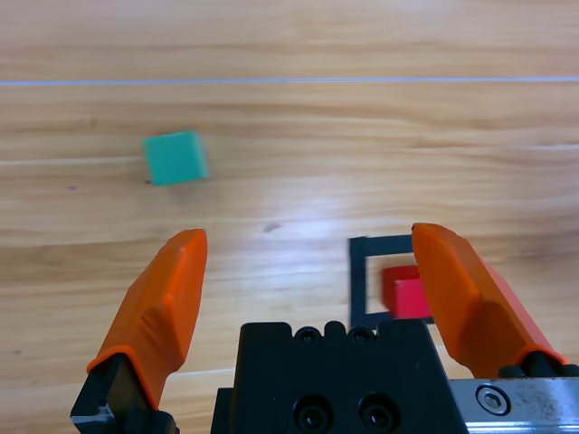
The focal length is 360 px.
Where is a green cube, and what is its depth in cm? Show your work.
Location: (175, 155)
Edge pixels: (149, 163), (204, 152)
Span in the image = √((204 − 149)² + (163 − 152)²) = 56 px
Real span ≈ 4.5 cm
Distance = focal length × real span ÷ span in the image = 360 × 4.5 ÷ 56 = 28.9 cm
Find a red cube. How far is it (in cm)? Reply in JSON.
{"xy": [404, 300], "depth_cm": 33.5}
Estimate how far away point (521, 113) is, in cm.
36.3
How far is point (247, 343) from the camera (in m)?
0.08
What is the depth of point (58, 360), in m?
0.34
